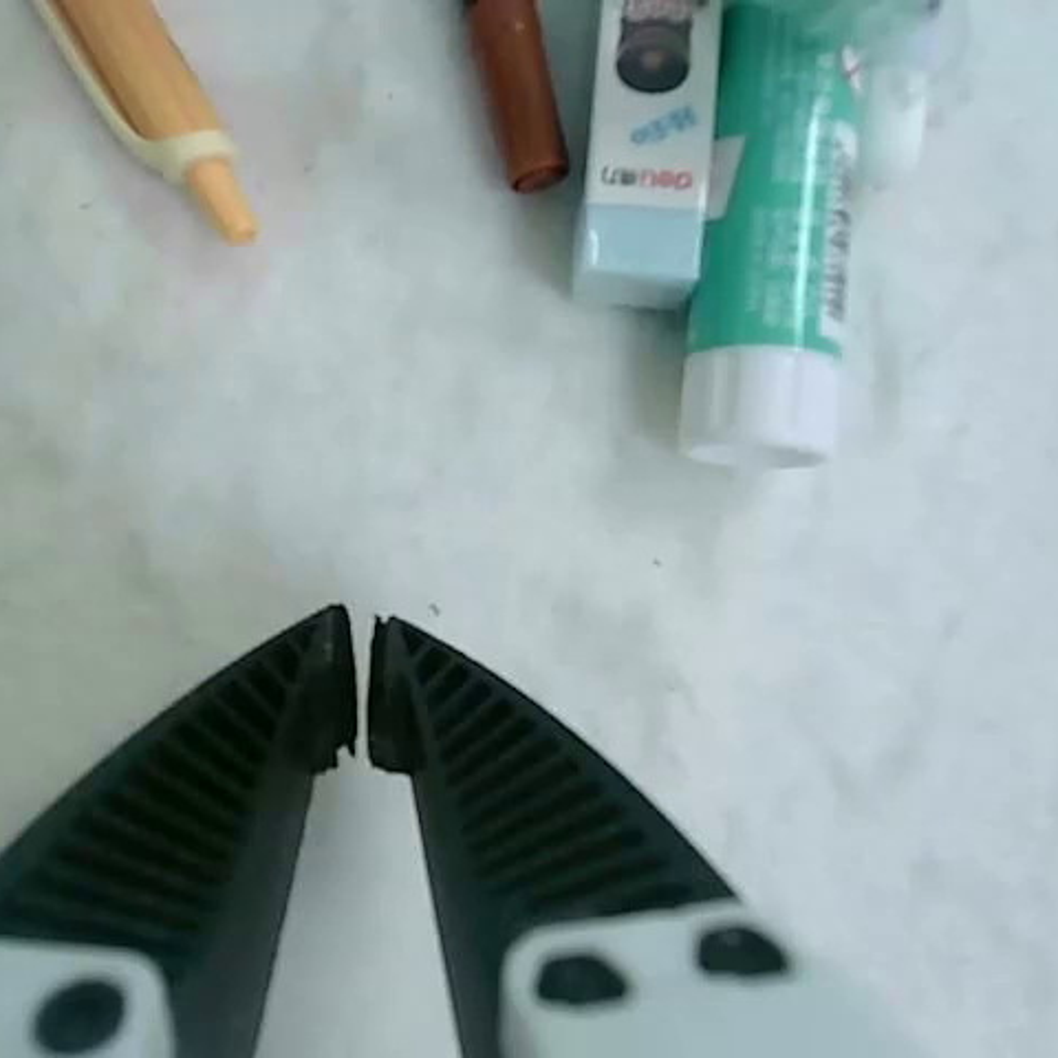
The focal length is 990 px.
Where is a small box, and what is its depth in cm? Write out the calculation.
Pixel: (651, 155)
Opposite edges: (588, 144), (713, 158)
Span in the image = sqrt((713 - 588)**2 + (158 - 144)**2) = 126 px
Real span ~ 1.5 cm
Distance from the camera = focal length * real span / span in the image = 990 * 1.5 / 126 = 11.8 cm
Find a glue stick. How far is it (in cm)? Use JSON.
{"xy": [783, 221], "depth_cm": 11.7}
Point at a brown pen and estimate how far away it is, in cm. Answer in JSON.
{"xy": [519, 100], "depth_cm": 13.1}
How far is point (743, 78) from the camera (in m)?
0.122
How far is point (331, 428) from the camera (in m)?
0.134
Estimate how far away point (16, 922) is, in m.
0.082
